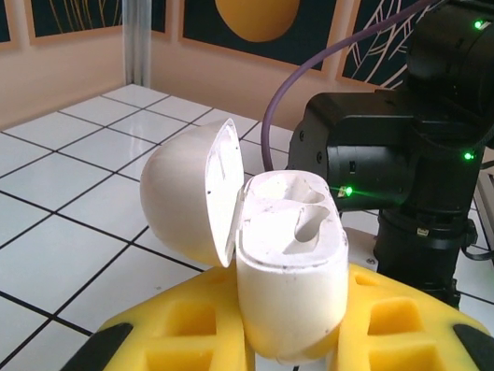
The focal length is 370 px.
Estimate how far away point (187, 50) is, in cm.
79.7
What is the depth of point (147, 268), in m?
0.36
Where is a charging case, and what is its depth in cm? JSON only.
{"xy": [290, 270], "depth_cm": 5.8}
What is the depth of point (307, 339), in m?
0.06
